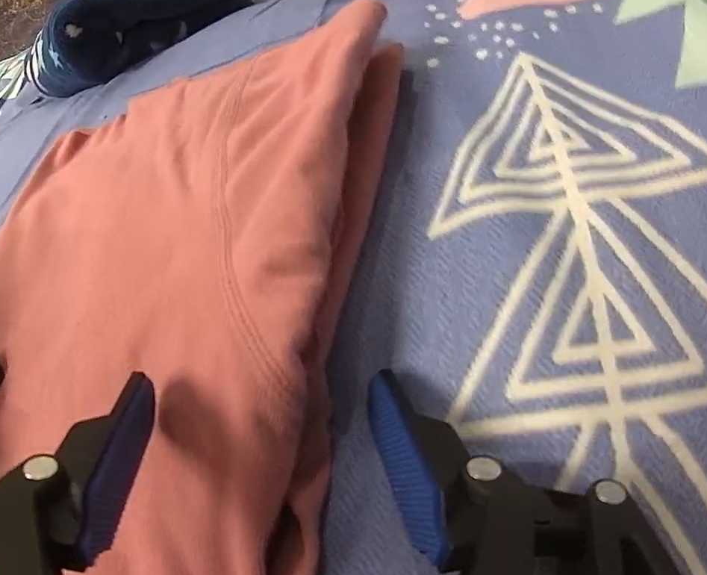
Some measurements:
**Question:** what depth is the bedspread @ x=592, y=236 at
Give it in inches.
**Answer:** 4.5 inches, roughly.

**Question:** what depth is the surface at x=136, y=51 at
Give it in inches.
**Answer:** 12.2 inches, roughly.

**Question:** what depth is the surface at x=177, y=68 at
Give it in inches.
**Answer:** 10.7 inches, roughly.

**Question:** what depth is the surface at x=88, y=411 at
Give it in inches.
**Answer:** 5.1 inches, roughly.

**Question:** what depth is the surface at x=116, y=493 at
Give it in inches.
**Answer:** 3.1 inches, roughly.

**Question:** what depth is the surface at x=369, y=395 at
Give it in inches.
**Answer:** 4.6 inches, roughly.

